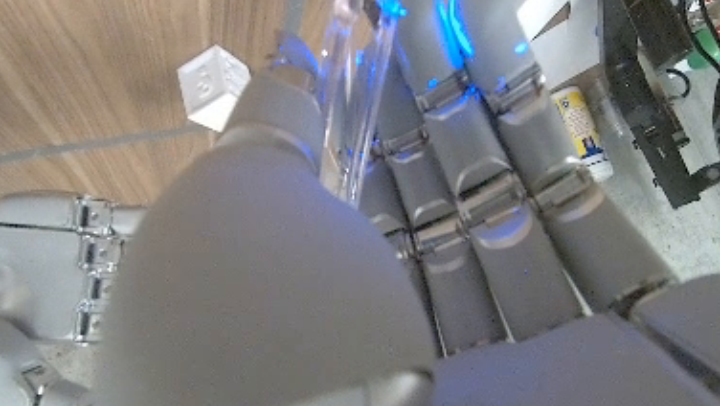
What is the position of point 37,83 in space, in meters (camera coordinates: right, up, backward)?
(-0.304, 0.102, -0.414)

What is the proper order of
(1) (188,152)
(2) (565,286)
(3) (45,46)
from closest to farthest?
1. (2) (565,286)
2. (3) (45,46)
3. (1) (188,152)

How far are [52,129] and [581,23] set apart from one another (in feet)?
2.59

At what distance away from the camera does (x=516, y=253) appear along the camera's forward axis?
101 mm

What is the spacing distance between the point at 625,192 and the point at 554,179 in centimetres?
118.9

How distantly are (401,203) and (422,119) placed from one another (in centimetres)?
2.2

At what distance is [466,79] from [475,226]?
0.04m

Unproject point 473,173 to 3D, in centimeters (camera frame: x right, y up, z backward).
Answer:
(2.9, 0.7, -10.9)

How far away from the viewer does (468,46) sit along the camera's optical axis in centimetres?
11.5

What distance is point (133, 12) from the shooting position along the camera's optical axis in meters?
0.38

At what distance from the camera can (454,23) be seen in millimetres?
118

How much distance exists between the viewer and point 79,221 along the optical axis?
29.0cm

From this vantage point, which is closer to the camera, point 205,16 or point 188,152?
point 205,16

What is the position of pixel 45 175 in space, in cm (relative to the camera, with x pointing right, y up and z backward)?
(-40.9, 3.1, -56.1)

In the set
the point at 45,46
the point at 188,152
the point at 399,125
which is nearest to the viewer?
the point at 399,125

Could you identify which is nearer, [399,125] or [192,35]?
[399,125]

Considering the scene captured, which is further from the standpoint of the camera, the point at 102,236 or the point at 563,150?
the point at 102,236

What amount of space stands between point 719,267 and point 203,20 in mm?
1363

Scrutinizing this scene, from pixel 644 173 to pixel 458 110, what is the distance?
127.1 centimetres

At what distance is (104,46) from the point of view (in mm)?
400

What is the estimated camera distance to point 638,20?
17.35 inches

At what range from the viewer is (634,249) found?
8.9cm

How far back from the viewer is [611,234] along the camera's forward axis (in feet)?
0.30
